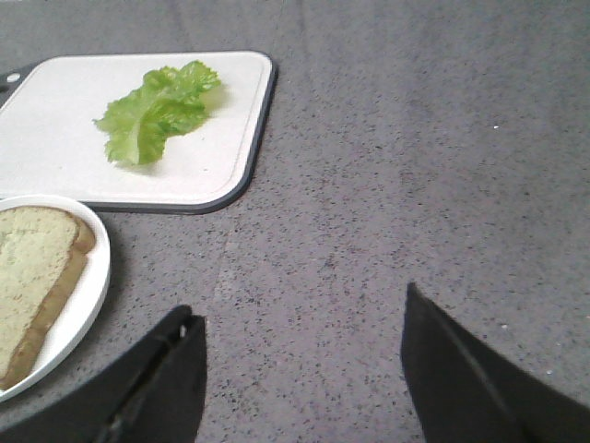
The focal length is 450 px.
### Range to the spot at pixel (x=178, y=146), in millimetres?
Roughly 436 mm.

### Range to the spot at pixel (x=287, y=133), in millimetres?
Roughly 439 mm.

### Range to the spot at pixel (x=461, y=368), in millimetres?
Roughly 80 mm.

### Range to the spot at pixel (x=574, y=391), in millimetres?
Roughly 266 mm.

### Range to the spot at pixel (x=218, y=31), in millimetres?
Roughly 577 mm.

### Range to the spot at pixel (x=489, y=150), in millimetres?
Roughly 393 mm.

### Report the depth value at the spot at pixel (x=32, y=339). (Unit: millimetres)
Roughly 310 mm.

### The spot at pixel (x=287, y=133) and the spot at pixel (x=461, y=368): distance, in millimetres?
Roughly 375 mm.

